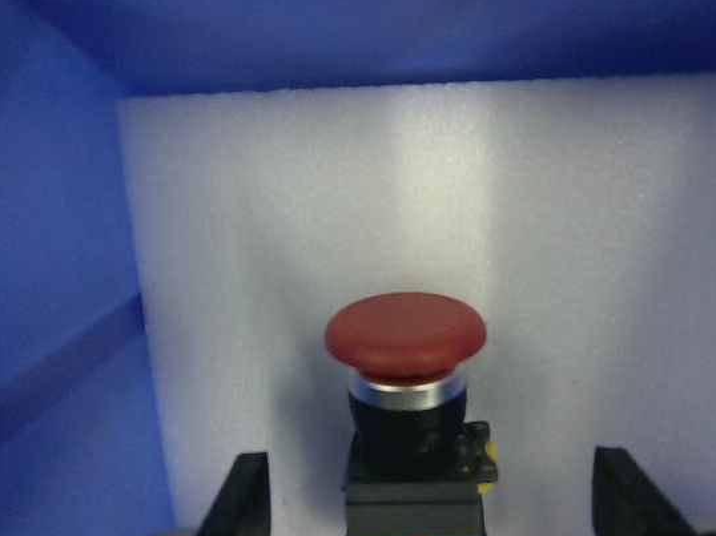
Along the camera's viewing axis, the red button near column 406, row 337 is 14.6 centimetres out.
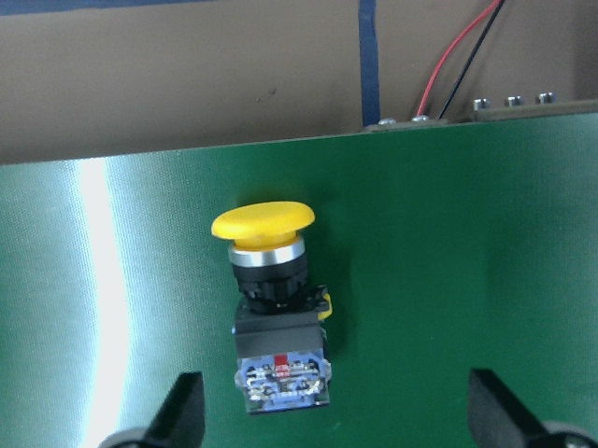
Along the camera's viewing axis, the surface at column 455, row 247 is 19.1 centimetres out.
